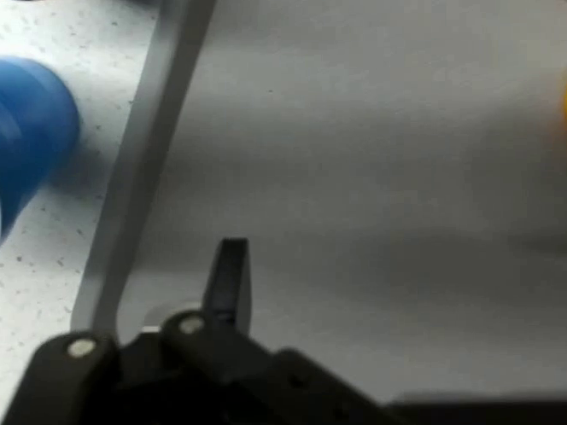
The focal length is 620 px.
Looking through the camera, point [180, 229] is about 32.6 cm away.
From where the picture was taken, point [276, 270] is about 33.3 cm away.
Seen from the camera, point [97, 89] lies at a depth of 30.2 cm.
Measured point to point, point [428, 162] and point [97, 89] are 16.6 cm apart.
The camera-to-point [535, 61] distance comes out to 28.9 cm.
